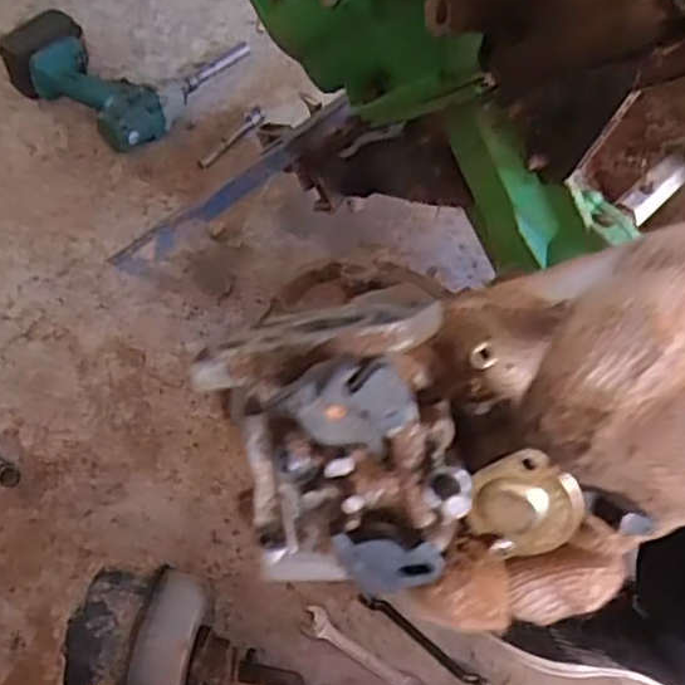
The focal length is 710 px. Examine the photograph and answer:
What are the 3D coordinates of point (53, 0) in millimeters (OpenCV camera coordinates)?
(-465, -547, 1158)

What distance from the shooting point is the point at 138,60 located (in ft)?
3.666

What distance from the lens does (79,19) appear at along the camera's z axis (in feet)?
3.714

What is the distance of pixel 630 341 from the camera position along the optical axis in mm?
152

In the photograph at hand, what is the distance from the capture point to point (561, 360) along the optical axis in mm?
157

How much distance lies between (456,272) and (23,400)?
0.543 meters

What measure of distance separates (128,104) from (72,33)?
0.170 metres

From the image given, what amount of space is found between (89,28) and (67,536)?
814mm

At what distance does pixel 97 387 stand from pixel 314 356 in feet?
2.334

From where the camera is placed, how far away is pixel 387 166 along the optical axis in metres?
0.716

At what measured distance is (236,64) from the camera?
3.439ft

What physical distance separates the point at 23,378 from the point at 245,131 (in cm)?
45.4

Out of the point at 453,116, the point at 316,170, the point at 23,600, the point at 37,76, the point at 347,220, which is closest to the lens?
the point at 453,116

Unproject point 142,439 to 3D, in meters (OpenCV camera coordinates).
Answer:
(-0.221, 0.107, 0.771)

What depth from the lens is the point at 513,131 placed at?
0.588 metres

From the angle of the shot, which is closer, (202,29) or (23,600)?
(23,600)

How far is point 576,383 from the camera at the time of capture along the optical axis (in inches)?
5.95

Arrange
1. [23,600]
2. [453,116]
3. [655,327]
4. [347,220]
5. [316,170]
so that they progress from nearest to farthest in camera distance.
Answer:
[655,327] < [453,116] < [23,600] < [316,170] < [347,220]

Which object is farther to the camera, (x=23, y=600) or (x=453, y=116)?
(x=23, y=600)

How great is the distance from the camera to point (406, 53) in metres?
0.574

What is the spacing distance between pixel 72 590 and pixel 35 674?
81 millimetres

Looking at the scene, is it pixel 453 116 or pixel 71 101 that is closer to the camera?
pixel 453 116

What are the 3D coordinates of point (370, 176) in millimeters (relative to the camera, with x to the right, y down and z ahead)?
(28, -170, 750)
